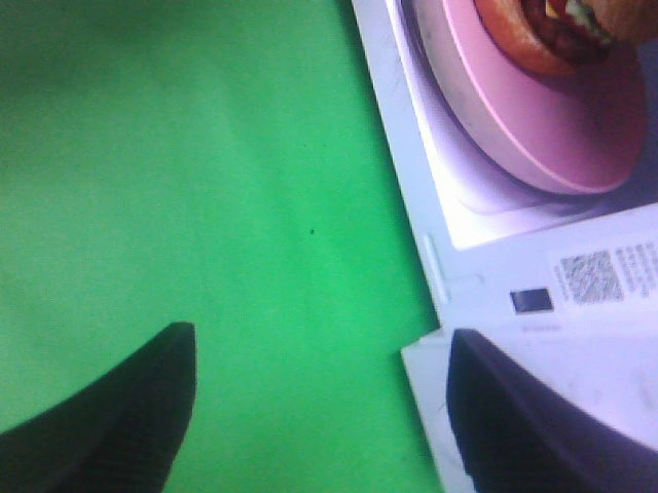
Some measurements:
Seen in this image, does the gripper lie left or right of the plate at (534, 134)?
Answer:
Left.
left or right: which way should the burger at (544, 26) move to be centred horizontally in the shot?
Answer:
Left.
In screen terms, is the plate at (534, 134) up or down from the burger at (544, 26)?
Answer:
Down.
